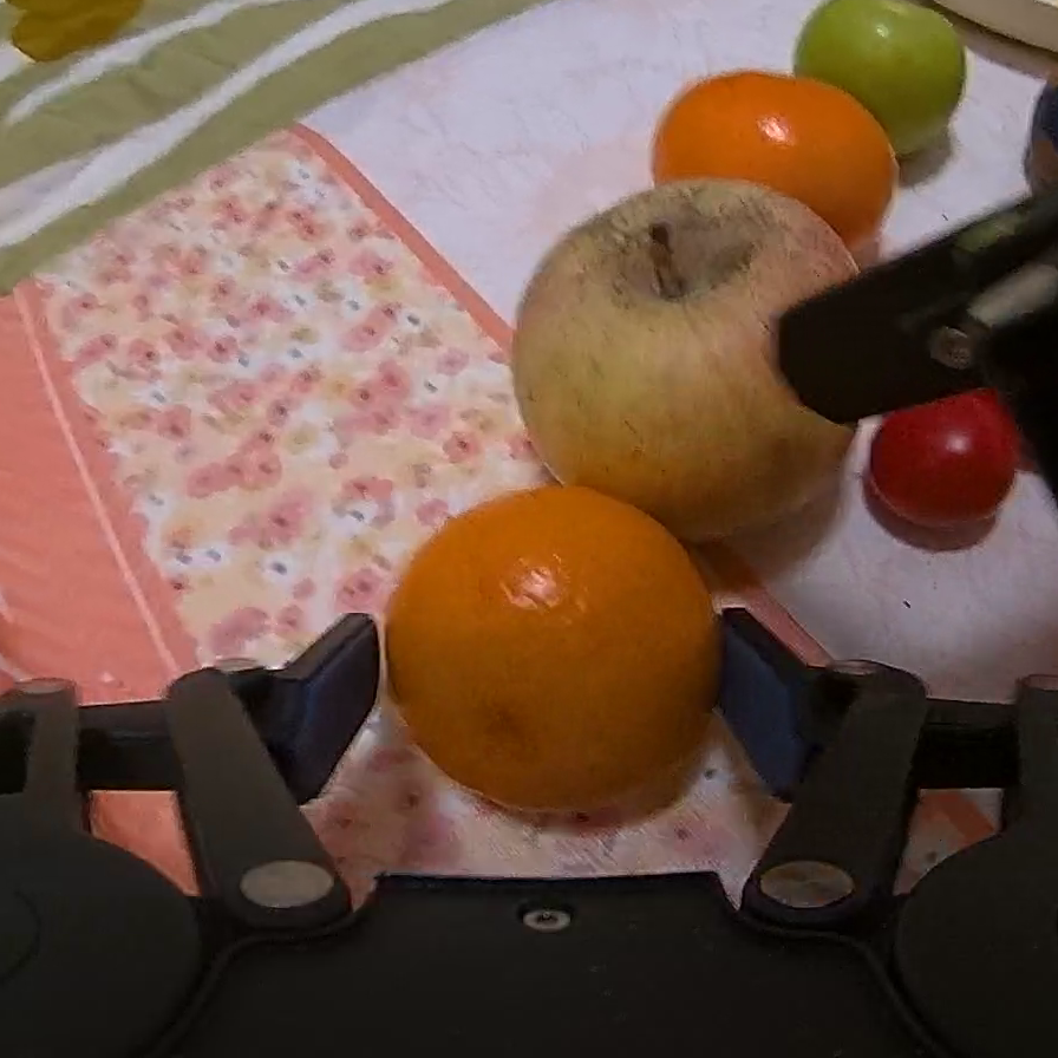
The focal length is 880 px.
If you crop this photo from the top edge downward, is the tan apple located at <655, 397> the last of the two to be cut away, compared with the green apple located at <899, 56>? Yes.
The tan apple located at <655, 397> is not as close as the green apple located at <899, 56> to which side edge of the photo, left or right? Right.
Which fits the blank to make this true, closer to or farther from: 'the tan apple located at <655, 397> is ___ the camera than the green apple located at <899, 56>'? Closer to.
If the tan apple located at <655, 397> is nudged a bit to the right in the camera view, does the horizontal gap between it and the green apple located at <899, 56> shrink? Yes.
